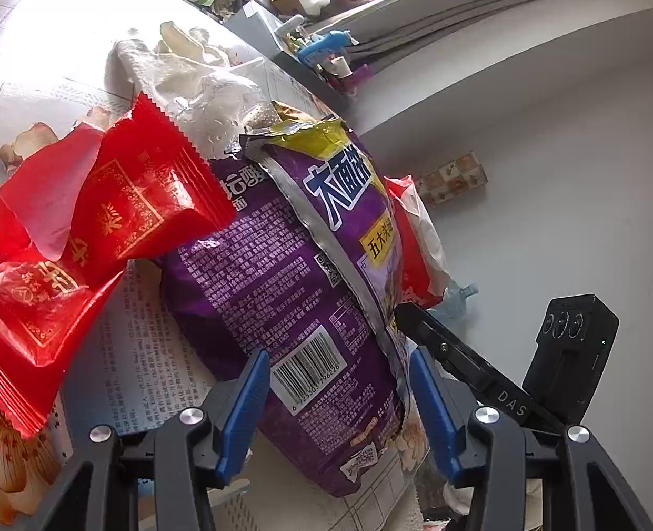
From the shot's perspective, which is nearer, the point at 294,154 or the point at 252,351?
the point at 252,351

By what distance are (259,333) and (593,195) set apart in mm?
2036

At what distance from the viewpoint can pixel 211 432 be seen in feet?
0.25

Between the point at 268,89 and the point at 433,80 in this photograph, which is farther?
the point at 433,80

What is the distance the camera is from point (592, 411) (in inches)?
49.24

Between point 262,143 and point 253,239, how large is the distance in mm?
49

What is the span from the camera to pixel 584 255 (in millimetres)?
1395

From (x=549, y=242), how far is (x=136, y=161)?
194.0cm

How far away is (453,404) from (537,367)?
0.19 metres

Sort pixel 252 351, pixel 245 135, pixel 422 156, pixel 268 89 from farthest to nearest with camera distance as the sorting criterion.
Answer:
pixel 422 156 → pixel 268 89 → pixel 245 135 → pixel 252 351

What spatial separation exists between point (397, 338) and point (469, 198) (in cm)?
181.9

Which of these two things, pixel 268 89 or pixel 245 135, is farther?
pixel 268 89

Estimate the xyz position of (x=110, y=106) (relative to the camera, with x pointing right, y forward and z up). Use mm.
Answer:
(-144, 159, 106)

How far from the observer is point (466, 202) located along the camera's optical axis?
1761 mm

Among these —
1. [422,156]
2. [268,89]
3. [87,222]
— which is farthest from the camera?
[422,156]

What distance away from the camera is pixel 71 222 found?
0.08 meters

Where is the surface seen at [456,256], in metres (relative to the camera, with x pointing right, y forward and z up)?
(0.761, 1.781, 0.054)

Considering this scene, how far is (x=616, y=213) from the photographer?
1276mm

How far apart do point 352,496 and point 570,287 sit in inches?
72.46

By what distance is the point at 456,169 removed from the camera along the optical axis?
1564mm

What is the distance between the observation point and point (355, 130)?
1.46 meters

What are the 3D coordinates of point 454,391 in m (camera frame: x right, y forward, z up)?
(0.039, 0.088, -0.039)

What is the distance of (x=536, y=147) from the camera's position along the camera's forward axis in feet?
5.04
